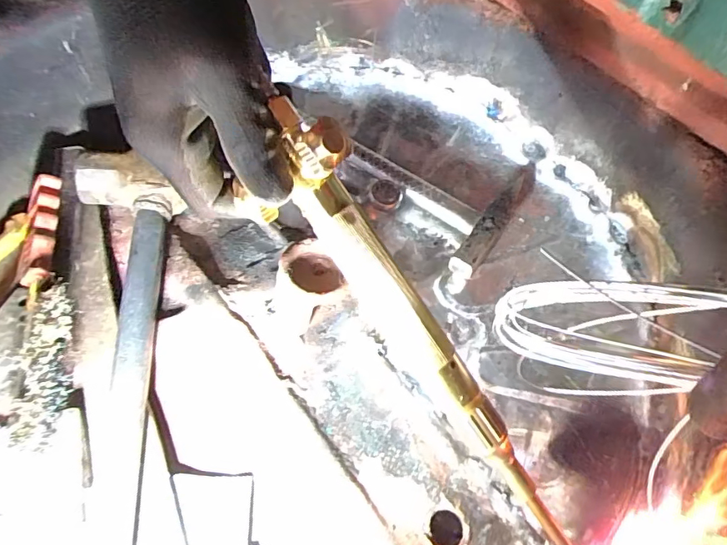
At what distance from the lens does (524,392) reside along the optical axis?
388mm

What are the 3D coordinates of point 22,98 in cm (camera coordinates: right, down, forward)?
(-30.6, -15.6, 42.9)

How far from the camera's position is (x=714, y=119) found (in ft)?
1.14

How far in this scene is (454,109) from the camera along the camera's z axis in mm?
513

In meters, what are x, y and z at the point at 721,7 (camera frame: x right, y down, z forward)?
(0.207, -0.154, 0.290)

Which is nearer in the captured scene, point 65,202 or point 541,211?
point 65,202

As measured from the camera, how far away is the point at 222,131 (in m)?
0.23

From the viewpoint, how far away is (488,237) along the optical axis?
42.7 cm

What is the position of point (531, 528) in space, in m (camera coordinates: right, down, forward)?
(0.116, 0.177, 0.348)

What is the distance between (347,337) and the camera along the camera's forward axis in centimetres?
38.8

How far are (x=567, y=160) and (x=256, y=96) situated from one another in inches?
13.32

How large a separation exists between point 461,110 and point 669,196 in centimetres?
21.4

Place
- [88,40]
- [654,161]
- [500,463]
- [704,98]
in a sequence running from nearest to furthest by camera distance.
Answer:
[500,463], [704,98], [654,161], [88,40]

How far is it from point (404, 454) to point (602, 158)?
300 millimetres

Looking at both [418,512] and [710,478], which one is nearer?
[710,478]

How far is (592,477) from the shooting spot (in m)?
0.36

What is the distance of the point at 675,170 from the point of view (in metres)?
0.37

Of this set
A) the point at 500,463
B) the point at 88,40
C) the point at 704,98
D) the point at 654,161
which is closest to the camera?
the point at 500,463

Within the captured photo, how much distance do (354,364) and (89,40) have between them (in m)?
0.37

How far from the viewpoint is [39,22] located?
15.35 inches

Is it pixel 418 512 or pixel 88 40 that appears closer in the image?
pixel 418 512

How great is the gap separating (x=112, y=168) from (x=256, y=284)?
0.17 m

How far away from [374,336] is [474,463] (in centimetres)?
11.8
